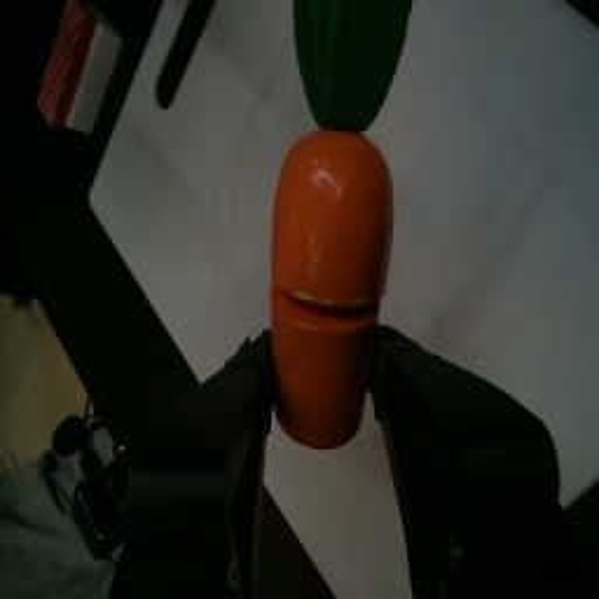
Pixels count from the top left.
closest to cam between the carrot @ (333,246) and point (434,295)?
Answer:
The carrot @ (333,246)
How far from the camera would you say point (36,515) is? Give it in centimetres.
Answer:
58.9 cm
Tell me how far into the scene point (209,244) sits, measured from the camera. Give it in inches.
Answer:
10.6 in
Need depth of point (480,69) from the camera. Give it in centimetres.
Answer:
18.6 cm
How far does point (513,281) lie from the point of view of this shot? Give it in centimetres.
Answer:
18.6 cm
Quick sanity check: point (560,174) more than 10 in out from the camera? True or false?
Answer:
False
